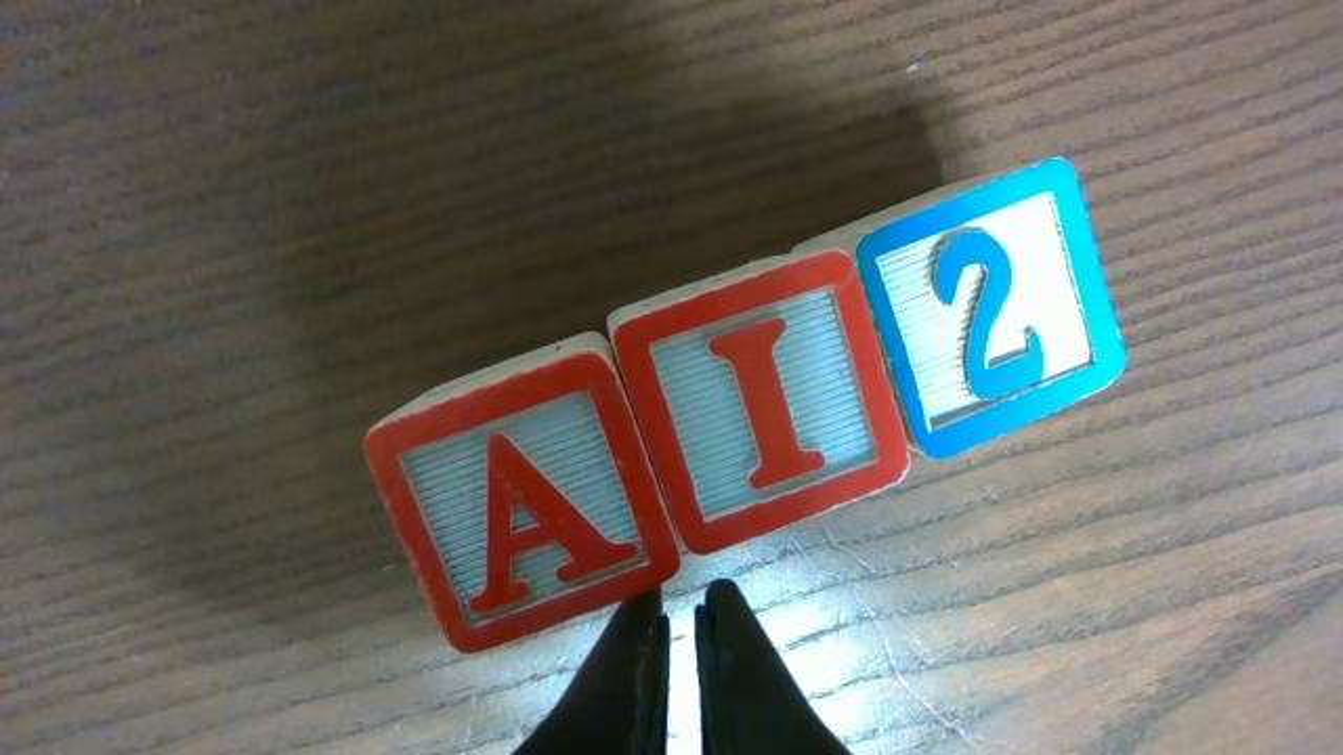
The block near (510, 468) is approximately 0.03 m in width.
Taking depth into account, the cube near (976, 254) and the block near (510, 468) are 0.06 m apart.
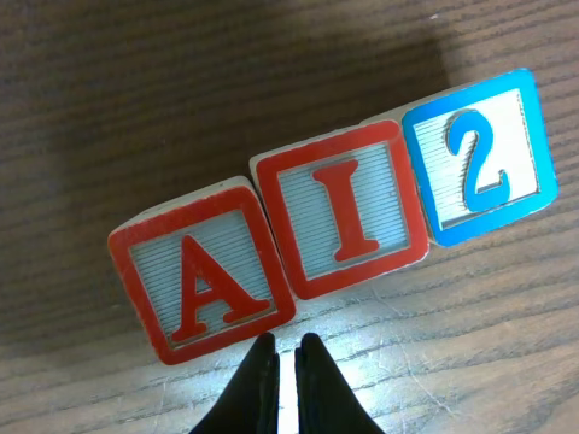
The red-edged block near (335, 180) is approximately 0.03 m in width.
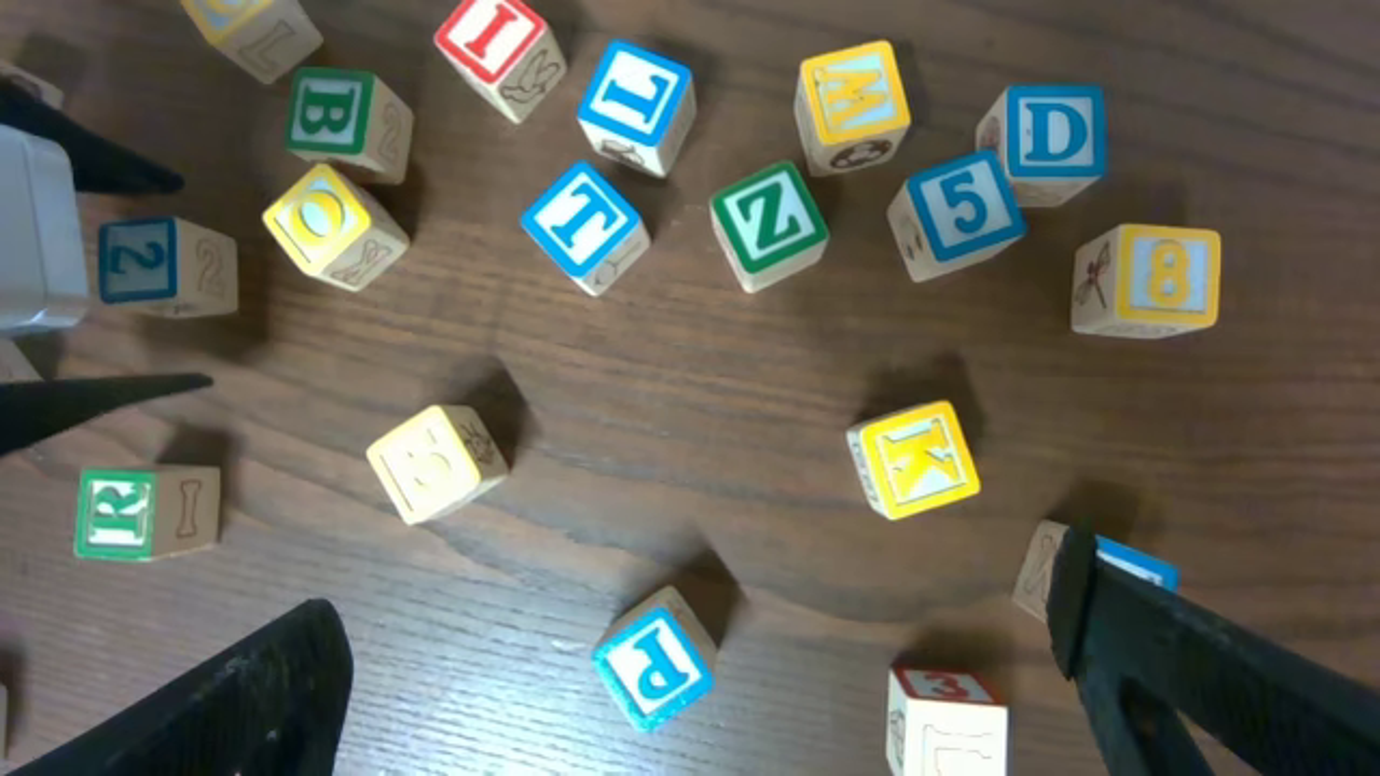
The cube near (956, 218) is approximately 0.04 m in width.
